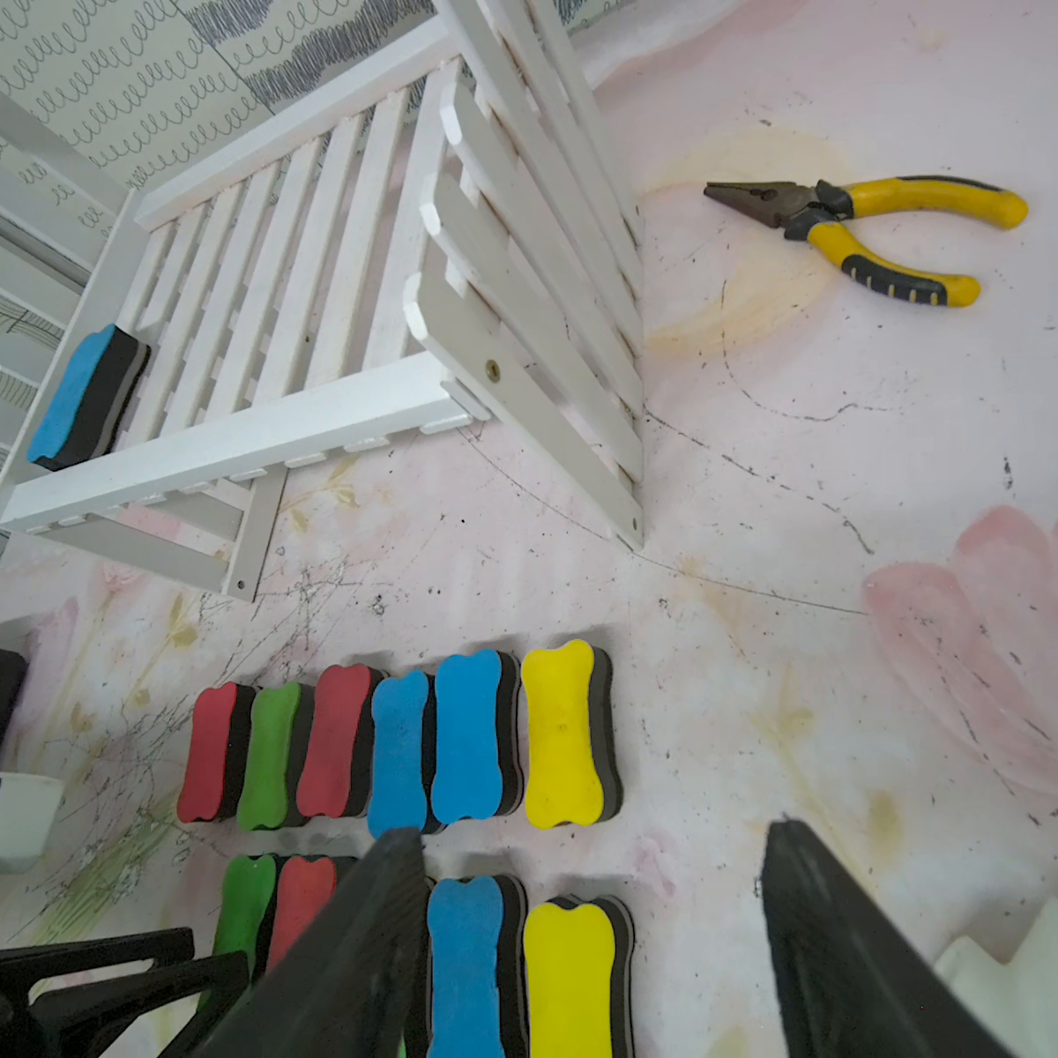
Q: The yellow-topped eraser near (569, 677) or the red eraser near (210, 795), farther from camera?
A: The red eraser
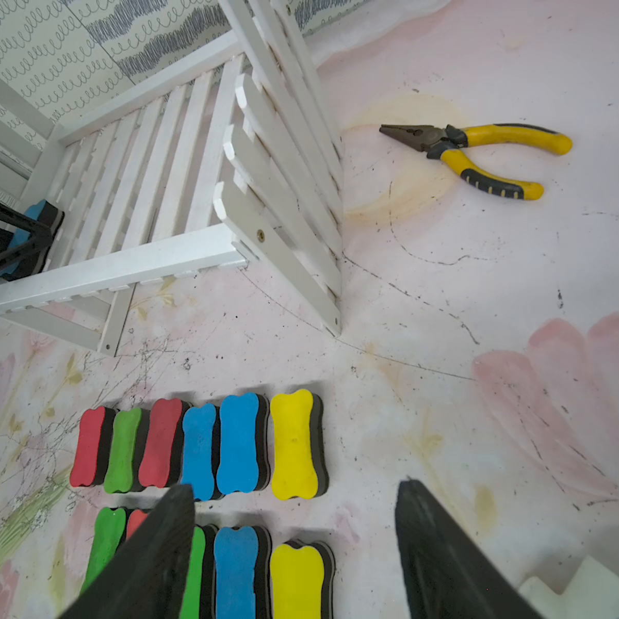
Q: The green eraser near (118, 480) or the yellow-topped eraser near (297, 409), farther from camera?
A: The green eraser
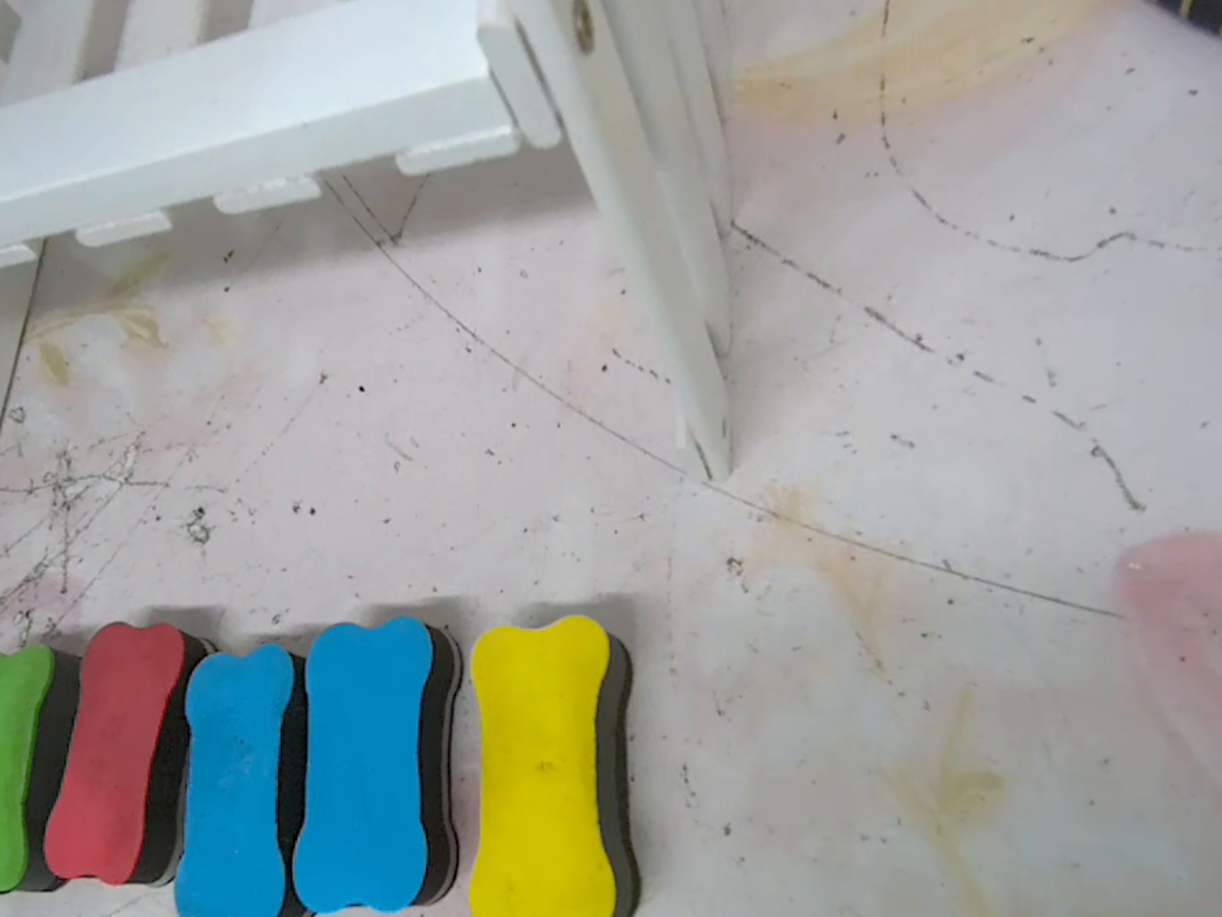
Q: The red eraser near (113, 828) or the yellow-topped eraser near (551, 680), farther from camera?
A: The red eraser
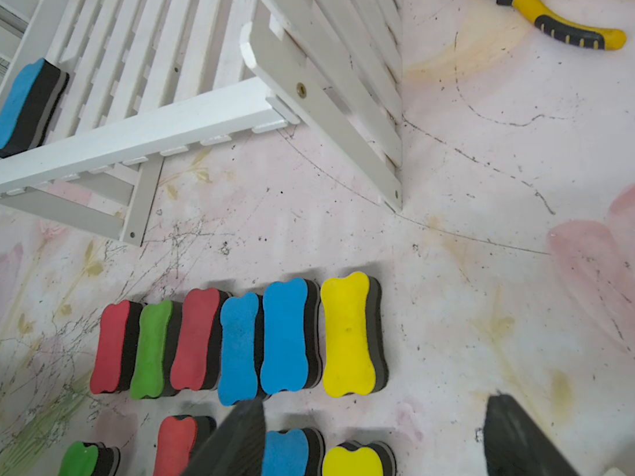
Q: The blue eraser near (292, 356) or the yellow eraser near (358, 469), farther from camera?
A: The blue eraser
